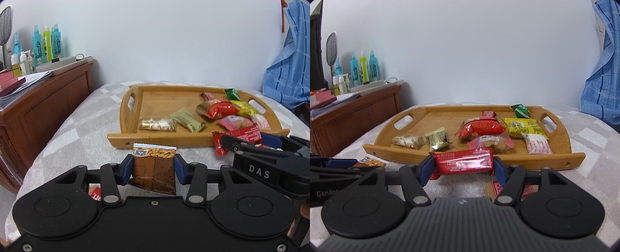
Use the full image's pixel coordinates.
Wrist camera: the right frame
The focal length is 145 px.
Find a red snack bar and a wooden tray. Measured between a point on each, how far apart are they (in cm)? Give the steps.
Red snack bar: at (465, 161), depth ≈ 13.5 cm
Wooden tray: at (533, 157), depth ≈ 16.9 cm
Gap across the image ≈ 8.9 cm
Depth gap = 16.9 - 13.5 = 3.4 cm
Total distance = √(gap across the image² + depth gap²) = √(8.9² + 3.4²) = 9.5 cm
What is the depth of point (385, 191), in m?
0.058
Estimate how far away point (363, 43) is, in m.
0.655
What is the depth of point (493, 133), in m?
0.243
